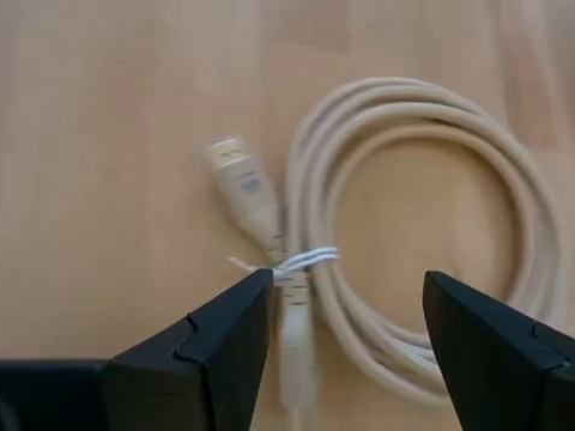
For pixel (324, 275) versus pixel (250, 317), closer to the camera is pixel (250, 317).
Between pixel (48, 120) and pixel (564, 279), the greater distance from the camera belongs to pixel (564, 279).
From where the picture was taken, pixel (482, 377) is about 72 millimeters away.
